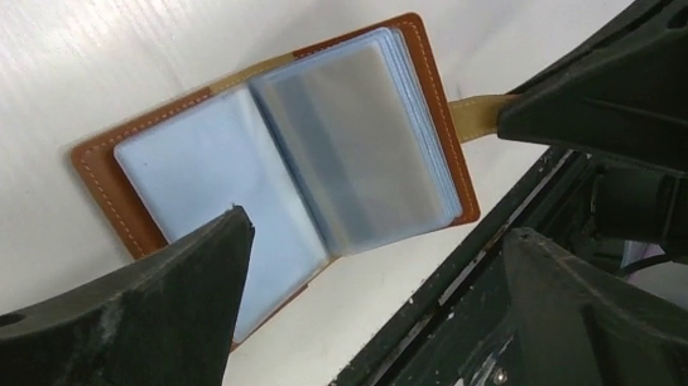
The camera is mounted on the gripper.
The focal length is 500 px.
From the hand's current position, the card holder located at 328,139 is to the left.
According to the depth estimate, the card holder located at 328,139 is 21.8 cm from the camera.
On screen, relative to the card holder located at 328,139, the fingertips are lower.
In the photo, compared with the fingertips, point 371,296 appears lower.
